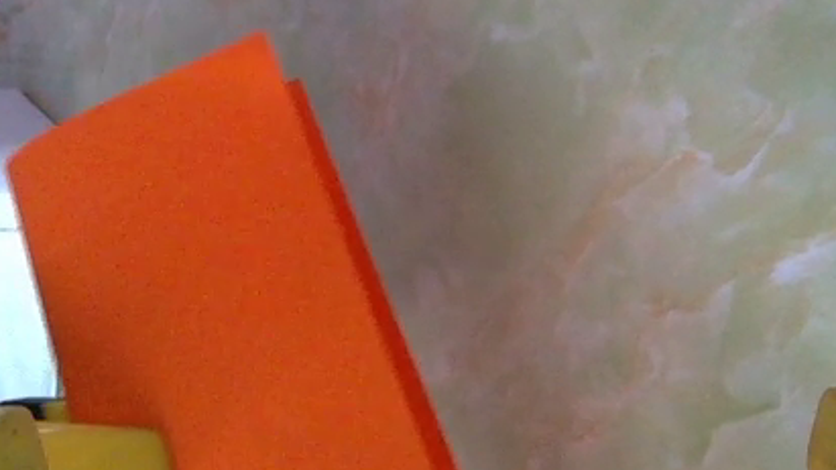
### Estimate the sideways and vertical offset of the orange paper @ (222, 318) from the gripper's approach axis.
1.9 inches left, then 2.1 inches down

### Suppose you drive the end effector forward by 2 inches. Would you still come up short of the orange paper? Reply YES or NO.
YES

